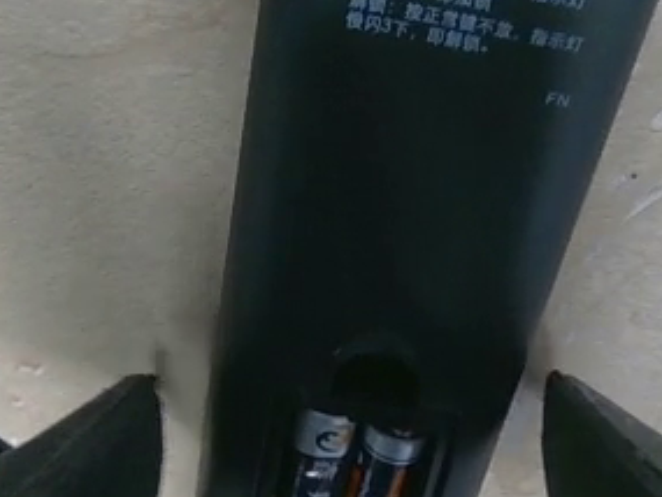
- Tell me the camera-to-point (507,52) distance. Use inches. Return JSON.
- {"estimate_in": 4.1}
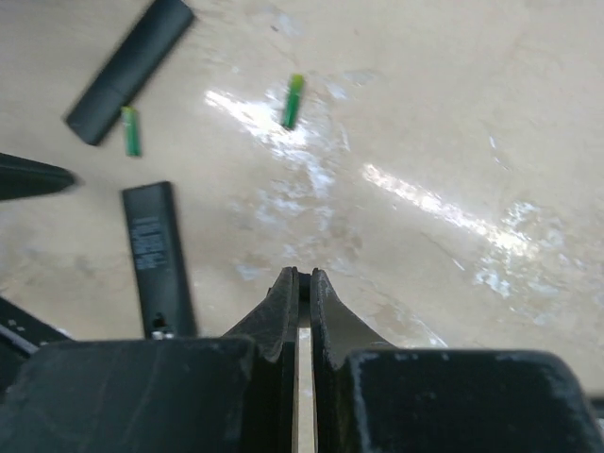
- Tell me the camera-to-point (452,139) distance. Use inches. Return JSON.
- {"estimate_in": 11.5}
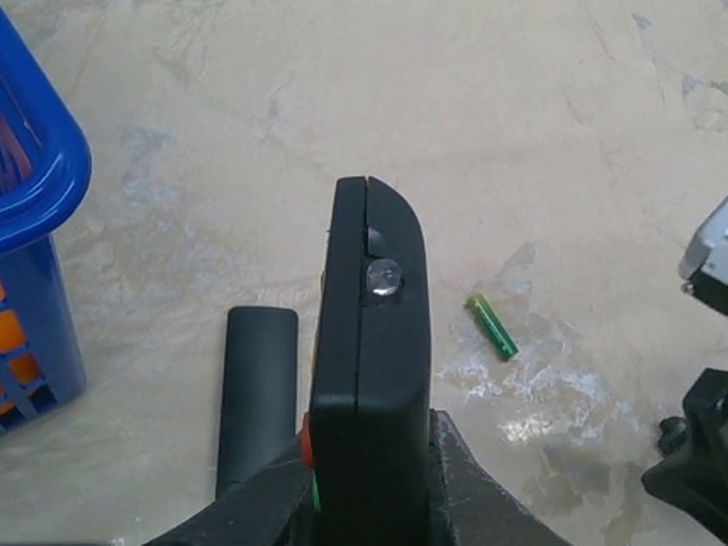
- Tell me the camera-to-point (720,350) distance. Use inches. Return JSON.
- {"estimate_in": 16.5}
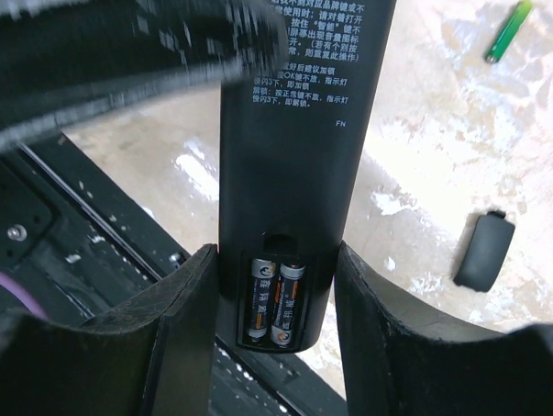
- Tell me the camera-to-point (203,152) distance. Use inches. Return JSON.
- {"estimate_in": 11.6}
